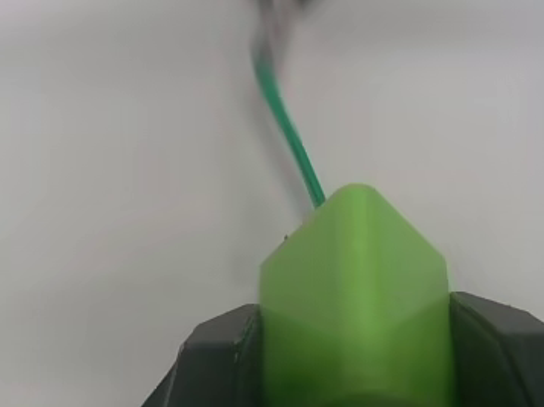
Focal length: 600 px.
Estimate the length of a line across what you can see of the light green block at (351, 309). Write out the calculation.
True size ≈ 2.8 cm
Edge pixels: (262, 313), (447, 305)
Size in the image = √((447 − 262)² + (313 − 305)²) = 185 px
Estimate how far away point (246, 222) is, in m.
0.107
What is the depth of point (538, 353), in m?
0.071
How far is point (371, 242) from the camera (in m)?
0.087
